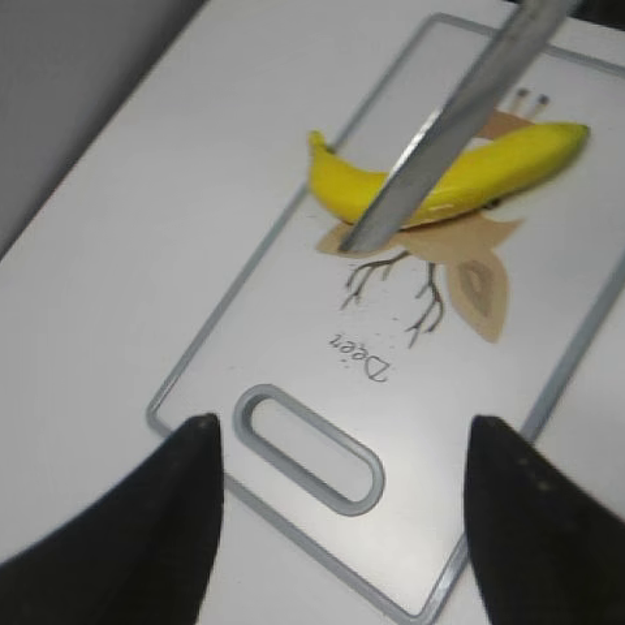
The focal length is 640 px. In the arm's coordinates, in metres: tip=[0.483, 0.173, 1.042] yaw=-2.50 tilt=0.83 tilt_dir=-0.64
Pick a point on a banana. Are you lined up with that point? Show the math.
Banana: at (533, 152)
Spot straight below the gripper: (480, 547)
Gap right in the image ~ 0.055 m
Gap up in the image ~ 0.219 m
Image right, in the arm's axes = (cos(yaw), sin(yaw)) = (cos(-2.50), sin(-2.50)) = (-0.801, -0.598)
Image up, in the arm's axes = (-sin(yaw), cos(yaw)) = (0.598, -0.801)
Move = gap right * image right + gap up * image up = 0.055 * (-0.801, -0.598) + 0.219 * (0.598, -0.801) = (0.087, -0.208) m
Target = tip + move = (0.483, 0.173) + (0.087, -0.208) = (0.570, -0.035) m
Length of the move = sqrt(0.087**2 + (-0.208)**2) = 0.225 m
Lined up (within 0.02 m)? 0.225 >= 0.02, so no
